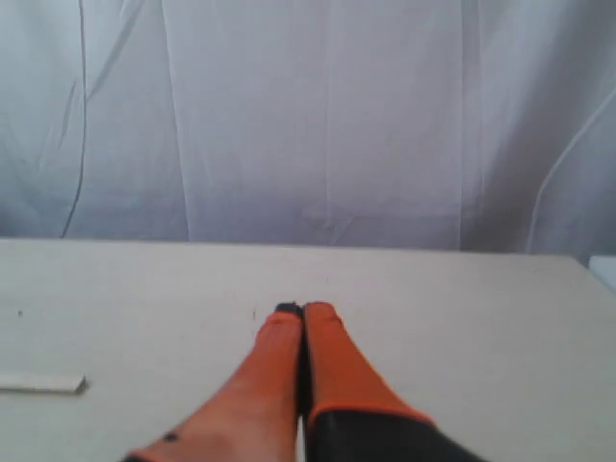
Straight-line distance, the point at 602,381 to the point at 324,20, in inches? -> 22.0 in.
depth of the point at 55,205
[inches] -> 34.3 in.
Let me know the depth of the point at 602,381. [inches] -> 17.5 in.
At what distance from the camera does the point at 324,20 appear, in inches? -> 27.2 in.
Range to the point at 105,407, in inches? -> 16.2 in.
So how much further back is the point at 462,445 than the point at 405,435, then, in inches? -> 12.2 in.
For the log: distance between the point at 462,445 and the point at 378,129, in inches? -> 19.0 in.
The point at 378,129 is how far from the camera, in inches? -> 29.4 in.
